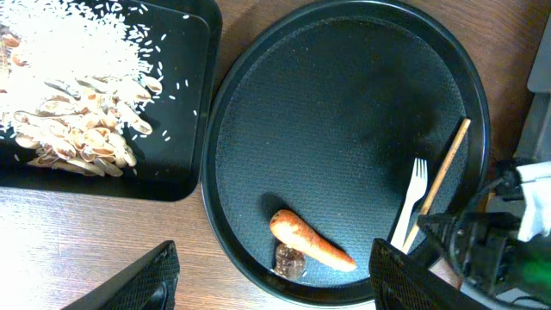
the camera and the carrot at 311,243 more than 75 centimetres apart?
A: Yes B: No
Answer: B
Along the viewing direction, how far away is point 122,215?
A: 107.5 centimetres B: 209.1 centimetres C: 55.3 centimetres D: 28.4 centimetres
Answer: D
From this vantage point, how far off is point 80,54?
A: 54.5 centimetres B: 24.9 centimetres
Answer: B
